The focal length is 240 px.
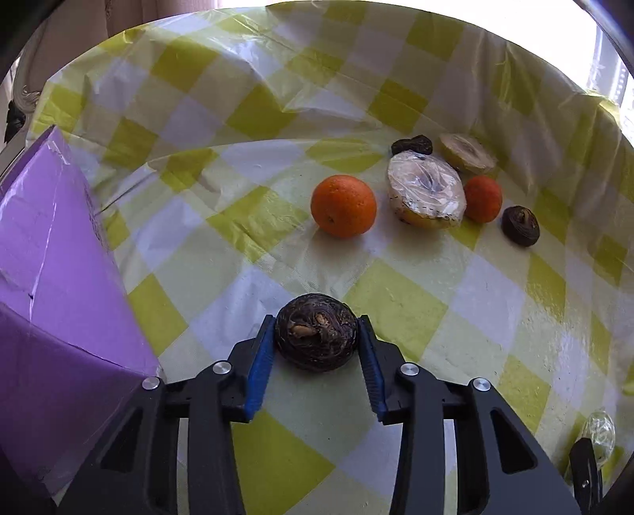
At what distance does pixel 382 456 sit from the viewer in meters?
0.091

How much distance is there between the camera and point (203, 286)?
142mm

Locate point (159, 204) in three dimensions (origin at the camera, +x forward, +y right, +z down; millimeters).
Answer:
(185, -146, -54)

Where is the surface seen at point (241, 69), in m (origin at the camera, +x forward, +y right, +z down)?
(0.183, -0.079, -0.199)

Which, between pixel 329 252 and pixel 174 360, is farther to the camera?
pixel 329 252

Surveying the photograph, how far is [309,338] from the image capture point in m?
0.105

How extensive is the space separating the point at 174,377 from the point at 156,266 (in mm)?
83

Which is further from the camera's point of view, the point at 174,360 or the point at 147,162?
the point at 147,162

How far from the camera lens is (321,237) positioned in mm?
164

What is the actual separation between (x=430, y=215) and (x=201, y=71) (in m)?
0.255

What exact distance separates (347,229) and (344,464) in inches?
5.21

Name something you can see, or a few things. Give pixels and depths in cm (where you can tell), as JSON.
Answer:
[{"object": "dark fruit", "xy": [316, 338], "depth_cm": 10.5}, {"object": "purple box", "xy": [56, 285]}]

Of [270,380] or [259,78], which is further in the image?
[259,78]

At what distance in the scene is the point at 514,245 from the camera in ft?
0.545

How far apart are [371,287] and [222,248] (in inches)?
3.98

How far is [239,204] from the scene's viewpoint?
0.180m

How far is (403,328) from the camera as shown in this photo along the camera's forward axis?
0.130 meters

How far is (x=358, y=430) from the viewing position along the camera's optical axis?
100 mm
